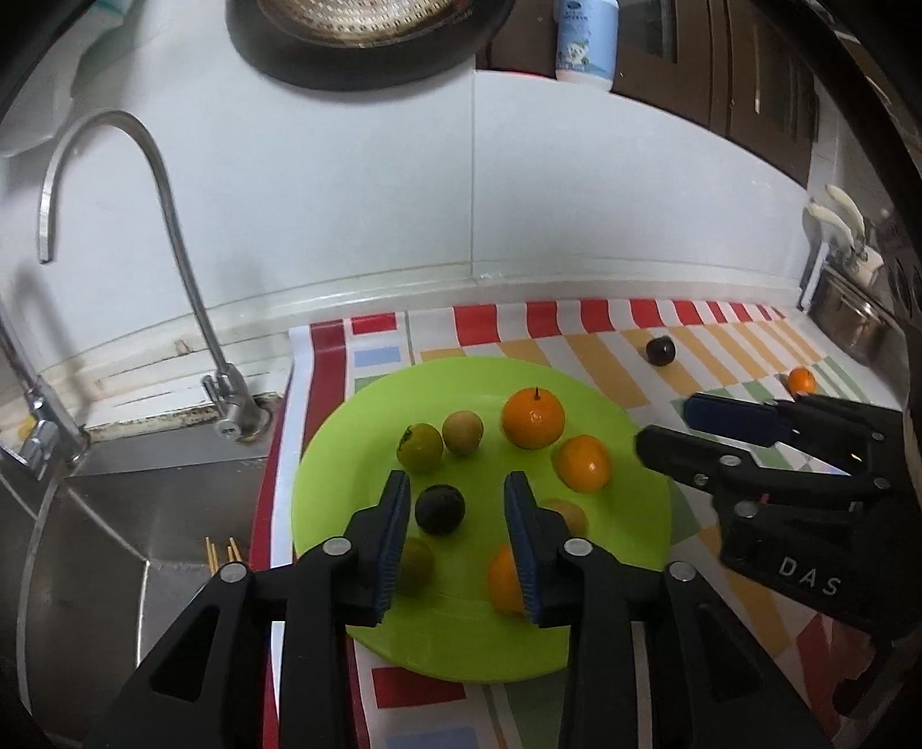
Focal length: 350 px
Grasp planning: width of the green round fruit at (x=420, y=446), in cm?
2.6 centimeters
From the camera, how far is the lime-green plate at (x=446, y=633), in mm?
134 millimeters
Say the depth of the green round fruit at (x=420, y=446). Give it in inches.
7.9 inches
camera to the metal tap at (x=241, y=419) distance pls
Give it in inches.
9.2 inches
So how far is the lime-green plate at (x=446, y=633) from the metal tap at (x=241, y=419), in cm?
20.9 centimeters
